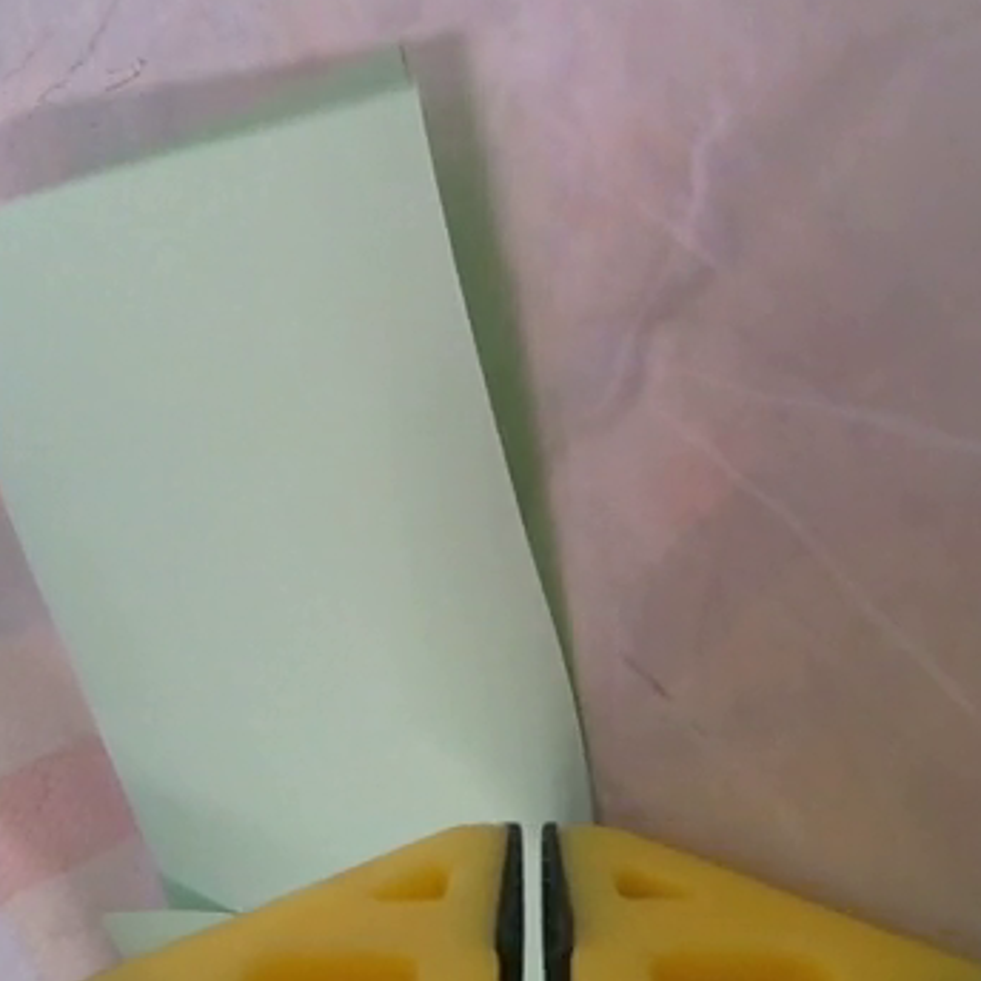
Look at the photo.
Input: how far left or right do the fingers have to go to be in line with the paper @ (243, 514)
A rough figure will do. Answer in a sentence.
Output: The TCP must translate sideways to align with the paper @ (243, 514), by 0.03m left.
